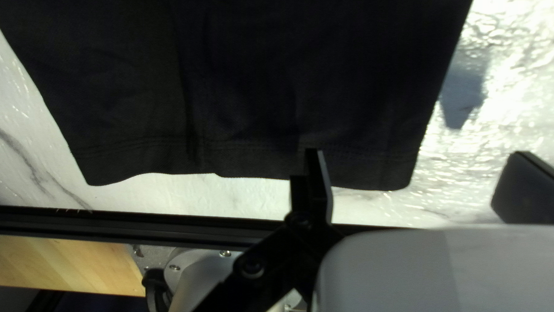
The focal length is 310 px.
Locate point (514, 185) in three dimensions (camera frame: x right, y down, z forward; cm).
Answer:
(10.4, 0.9, 13.9)

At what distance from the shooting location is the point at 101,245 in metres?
0.294

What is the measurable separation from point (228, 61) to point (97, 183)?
0.111 meters

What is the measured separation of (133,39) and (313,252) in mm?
122

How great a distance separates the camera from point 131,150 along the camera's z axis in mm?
179

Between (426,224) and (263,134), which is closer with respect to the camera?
(263,134)

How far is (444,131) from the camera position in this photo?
0.558 ft

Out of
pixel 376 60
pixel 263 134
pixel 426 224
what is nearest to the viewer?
pixel 376 60

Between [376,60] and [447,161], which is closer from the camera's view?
[376,60]

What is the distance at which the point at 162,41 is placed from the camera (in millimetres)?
144

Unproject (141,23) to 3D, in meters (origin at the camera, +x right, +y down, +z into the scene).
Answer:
(-0.060, -0.062, 0.139)

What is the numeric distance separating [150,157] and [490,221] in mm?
223

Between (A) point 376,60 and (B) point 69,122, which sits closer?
(A) point 376,60

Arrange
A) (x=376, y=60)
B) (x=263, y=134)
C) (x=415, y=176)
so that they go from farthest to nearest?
(x=415, y=176) → (x=263, y=134) → (x=376, y=60)

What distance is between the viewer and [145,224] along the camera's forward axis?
0.243 m

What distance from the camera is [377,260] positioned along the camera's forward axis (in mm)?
76

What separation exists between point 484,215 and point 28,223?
33.6 cm

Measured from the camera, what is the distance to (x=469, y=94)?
0.508 ft

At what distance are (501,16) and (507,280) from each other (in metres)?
0.114

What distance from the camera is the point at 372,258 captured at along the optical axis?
7.6 cm

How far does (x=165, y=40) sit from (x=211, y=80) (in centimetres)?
2.7

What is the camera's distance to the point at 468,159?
182mm

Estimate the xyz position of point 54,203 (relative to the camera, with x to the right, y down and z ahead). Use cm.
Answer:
(-17.2, 3.0, 24.4)
